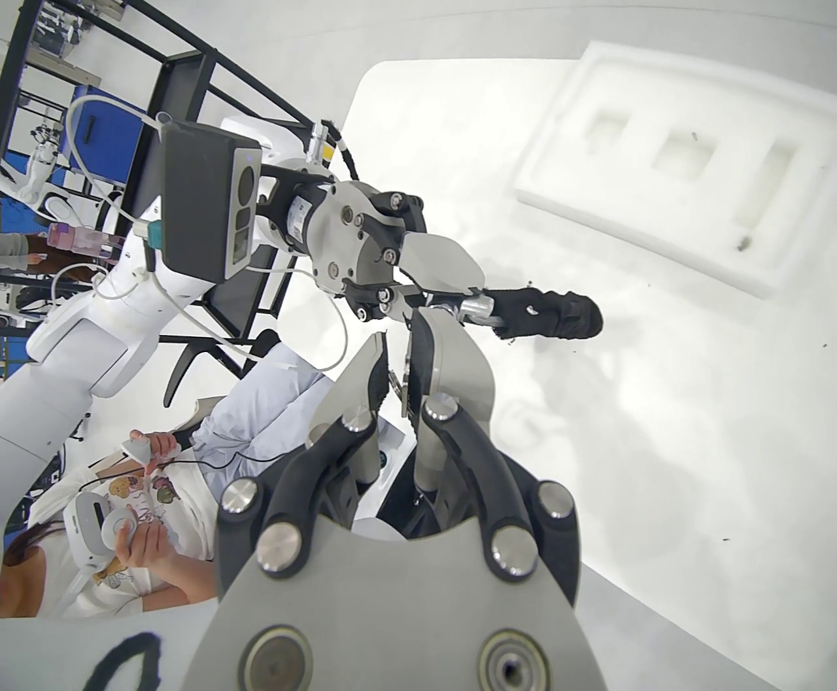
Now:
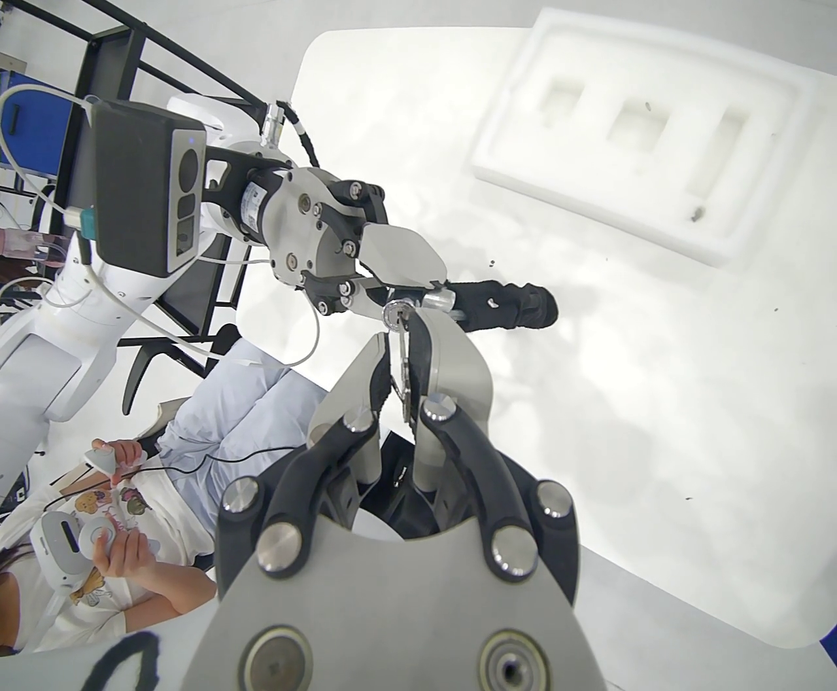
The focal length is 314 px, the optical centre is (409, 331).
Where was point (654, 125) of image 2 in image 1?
[701, 155]
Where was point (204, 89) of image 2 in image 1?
[264, 111]
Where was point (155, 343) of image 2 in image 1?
[200, 342]
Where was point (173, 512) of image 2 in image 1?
[200, 503]
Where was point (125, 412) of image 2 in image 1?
[166, 405]
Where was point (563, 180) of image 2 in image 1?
[605, 205]
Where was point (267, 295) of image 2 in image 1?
[306, 303]
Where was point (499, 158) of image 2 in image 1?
[541, 183]
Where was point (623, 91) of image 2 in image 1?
[670, 121]
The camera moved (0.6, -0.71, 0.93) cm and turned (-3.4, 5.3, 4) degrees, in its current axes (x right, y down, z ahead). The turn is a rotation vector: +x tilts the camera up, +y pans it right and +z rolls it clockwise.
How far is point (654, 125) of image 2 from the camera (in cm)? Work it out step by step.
Same point in image 1: (701, 155)
Lens distortion: too large to triangulate
Depth ≈ 31.1 cm
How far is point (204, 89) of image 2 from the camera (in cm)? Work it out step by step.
Same point in image 1: (264, 111)
Lens distortion: too large to triangulate
Depth ≈ 166.3 cm
